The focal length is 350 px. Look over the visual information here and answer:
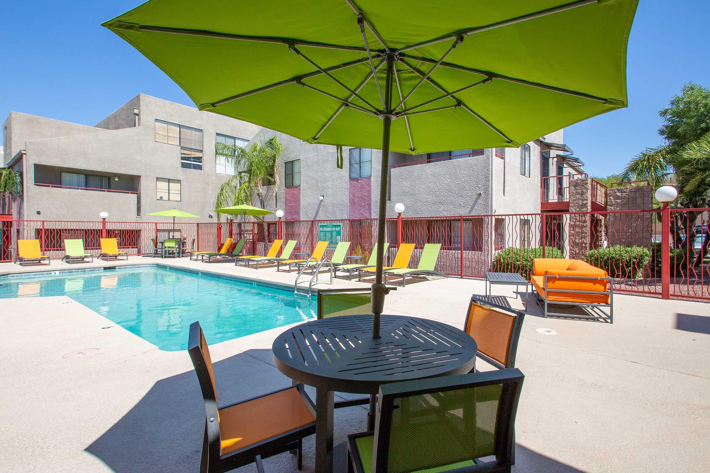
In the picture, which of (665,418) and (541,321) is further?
(541,321)

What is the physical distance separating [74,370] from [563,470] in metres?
3.76

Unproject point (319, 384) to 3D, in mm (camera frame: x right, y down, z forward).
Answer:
(-149, 630, 1492)

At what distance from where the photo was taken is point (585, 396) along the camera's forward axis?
2574mm

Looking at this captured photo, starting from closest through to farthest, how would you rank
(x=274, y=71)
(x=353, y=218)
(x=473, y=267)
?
(x=274, y=71) < (x=473, y=267) < (x=353, y=218)

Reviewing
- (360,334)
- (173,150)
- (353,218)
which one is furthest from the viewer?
(173,150)

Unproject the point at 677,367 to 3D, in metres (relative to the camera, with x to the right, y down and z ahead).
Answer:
(2.89, 1.17, 3.13)

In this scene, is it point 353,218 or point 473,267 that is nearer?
point 473,267

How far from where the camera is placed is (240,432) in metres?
1.58

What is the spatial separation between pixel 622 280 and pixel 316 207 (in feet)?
36.7

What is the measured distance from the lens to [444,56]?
2018 mm

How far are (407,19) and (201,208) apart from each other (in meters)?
23.0

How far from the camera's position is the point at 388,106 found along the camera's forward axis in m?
2.09

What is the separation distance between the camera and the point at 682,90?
19.2 meters

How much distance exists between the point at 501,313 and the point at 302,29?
2124 millimetres

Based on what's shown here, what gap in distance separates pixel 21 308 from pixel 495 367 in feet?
23.1

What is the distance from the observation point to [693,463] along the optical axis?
1.84 m

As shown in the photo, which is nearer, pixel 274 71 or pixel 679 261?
pixel 274 71

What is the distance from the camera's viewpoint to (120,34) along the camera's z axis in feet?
6.27

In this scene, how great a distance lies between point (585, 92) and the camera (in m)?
2.41

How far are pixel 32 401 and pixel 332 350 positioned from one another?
7.90 feet

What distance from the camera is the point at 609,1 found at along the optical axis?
61.7 inches

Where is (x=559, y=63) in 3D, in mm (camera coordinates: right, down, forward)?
(1242, -1050, 2125)
